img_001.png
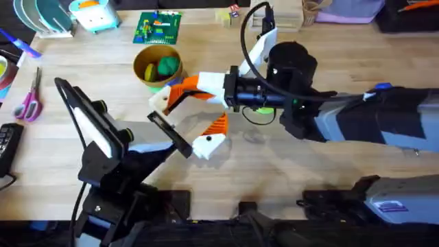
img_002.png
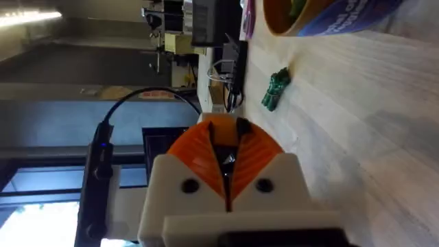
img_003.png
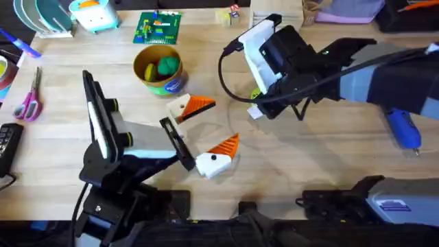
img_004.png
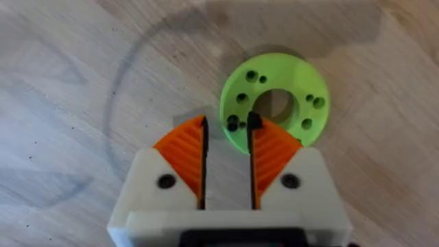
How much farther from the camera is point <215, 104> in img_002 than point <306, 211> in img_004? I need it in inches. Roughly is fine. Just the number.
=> 60
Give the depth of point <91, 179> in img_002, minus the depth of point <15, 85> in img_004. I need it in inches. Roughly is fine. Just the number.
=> 3
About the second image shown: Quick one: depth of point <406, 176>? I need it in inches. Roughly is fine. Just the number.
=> 9
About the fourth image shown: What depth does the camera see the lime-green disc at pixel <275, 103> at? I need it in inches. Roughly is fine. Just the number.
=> 9
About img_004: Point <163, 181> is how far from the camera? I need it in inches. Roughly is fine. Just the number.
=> 5
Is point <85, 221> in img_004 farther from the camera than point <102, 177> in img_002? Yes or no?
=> no
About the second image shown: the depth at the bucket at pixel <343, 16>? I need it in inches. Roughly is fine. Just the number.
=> 10
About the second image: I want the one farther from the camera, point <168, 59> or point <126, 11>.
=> point <126, 11>
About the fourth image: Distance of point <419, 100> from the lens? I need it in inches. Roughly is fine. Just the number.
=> 9
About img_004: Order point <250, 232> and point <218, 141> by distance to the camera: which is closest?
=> point <250, 232>
